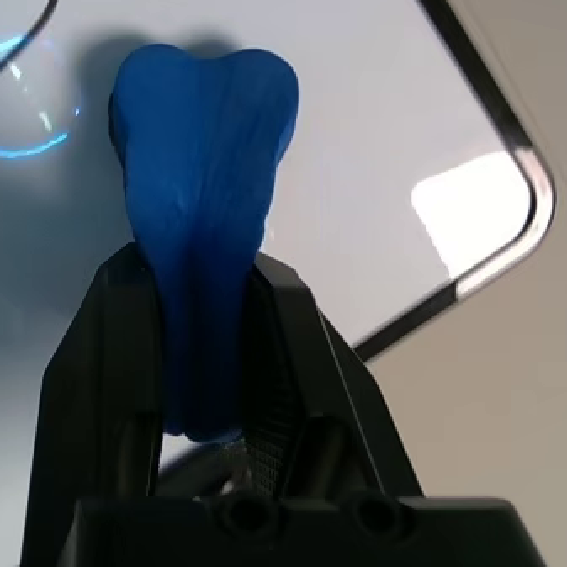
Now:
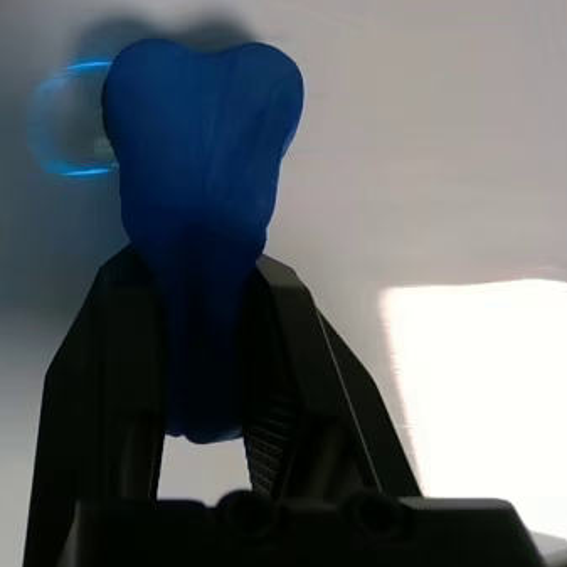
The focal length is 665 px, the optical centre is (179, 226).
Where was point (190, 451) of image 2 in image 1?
hidden
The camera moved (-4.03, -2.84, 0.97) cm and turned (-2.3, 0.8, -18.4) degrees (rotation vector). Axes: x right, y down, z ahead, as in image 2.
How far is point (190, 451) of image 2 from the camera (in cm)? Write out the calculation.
Match in image 1: hidden, so can't triangulate
Estimated depth ≈ 15.9 cm
